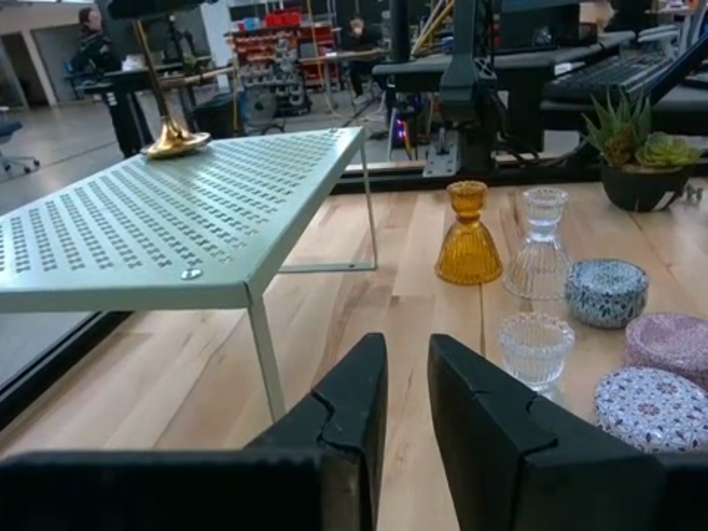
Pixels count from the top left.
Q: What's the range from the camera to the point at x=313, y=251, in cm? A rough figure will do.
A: About 48 centimetres from the camera.
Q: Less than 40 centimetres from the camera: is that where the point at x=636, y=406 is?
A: Yes.
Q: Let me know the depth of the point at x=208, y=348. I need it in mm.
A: Somewhere near 366 millimetres.
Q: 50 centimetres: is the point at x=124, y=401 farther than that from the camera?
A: No.
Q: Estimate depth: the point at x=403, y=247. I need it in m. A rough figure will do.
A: It's roughly 0.46 metres from the lens.
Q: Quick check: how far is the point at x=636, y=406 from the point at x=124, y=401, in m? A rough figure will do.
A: Roughly 0.31 metres in a straight line.
